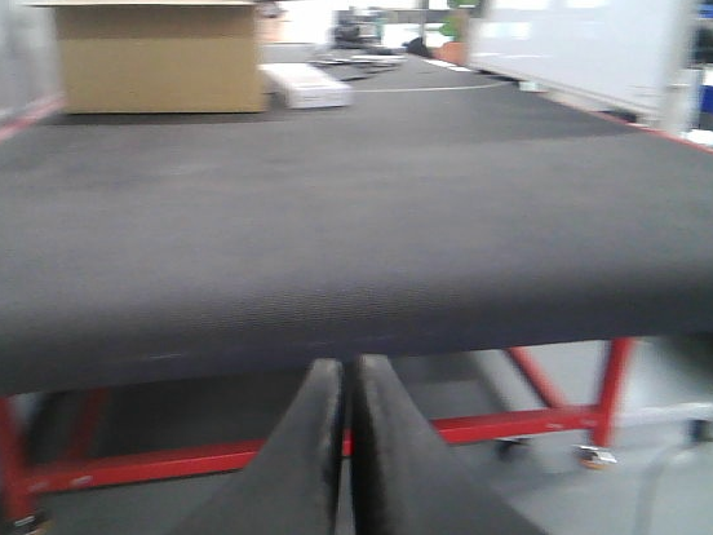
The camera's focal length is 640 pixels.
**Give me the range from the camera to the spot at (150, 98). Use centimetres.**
145 centimeters

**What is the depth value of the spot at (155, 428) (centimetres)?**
139 centimeters

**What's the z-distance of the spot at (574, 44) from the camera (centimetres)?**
163 centimeters

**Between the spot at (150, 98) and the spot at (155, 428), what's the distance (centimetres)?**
73 centimeters

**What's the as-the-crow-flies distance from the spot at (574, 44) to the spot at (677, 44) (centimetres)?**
42 centimeters

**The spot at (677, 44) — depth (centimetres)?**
123 centimeters

